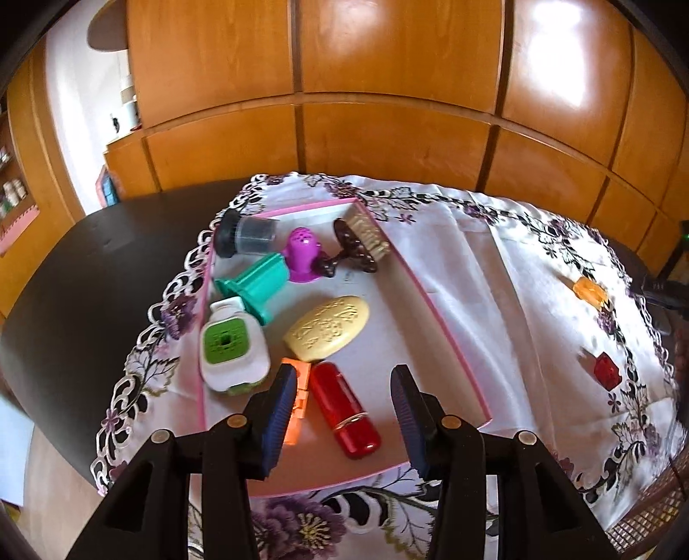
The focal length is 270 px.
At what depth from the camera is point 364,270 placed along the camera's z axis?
0.25 m

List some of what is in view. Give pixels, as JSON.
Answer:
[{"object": "shallow pink-rimmed cardboard tray", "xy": [448, 329]}]

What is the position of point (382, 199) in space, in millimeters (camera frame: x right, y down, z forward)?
(62, -159, 390)

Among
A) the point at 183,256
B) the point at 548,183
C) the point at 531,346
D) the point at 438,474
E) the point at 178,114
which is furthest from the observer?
the point at 548,183

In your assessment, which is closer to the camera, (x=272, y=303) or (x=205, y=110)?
(x=272, y=303)

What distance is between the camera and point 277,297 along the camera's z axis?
0.831 feet

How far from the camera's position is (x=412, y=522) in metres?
0.13

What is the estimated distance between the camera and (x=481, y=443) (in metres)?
0.06

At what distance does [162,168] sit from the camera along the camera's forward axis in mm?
472

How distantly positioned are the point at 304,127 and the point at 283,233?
268 mm

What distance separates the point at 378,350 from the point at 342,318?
4.2 centimetres

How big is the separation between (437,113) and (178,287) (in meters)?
0.51

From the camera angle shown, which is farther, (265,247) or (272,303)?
(265,247)

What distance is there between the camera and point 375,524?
0.13 m

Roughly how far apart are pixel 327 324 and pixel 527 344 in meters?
0.20

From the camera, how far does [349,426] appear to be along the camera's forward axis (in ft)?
0.50

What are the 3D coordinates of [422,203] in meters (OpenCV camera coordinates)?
(0.128, -0.156, 0.390)

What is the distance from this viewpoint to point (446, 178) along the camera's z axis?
1.586 ft
